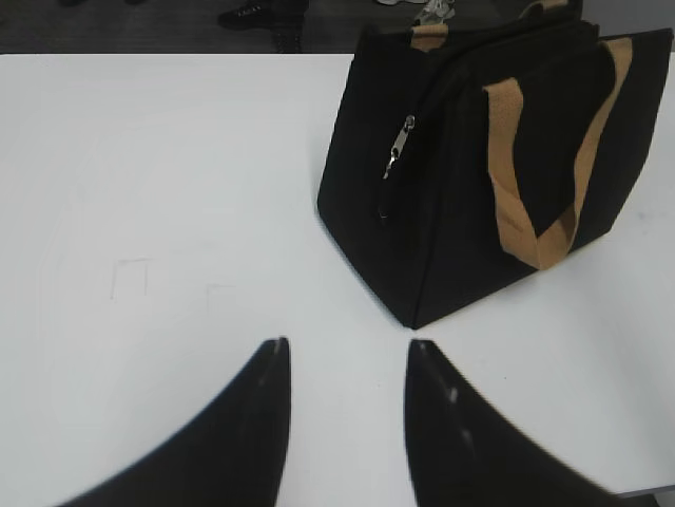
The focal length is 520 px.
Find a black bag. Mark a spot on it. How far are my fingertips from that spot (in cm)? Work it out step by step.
Where the fingertips would meet: at (349, 379), depth ~ 12.0 cm
Black bag: at (464, 190), depth ~ 31.9 cm
Forward = object depth - fingertip depth = 31.9 - 12.0 = 19.9 cm
Right of the fingertips ~ 7.4 cm
Down from the fingertips ~ -6.2 cm
Total distance = sqrt(forward**2 + right**2 + down**2) = sqrt(19.9**2 + 7.4**2 + (-6.2)**2) = 22.1 cm
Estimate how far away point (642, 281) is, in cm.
44.7
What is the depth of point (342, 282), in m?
0.437
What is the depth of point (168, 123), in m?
0.570
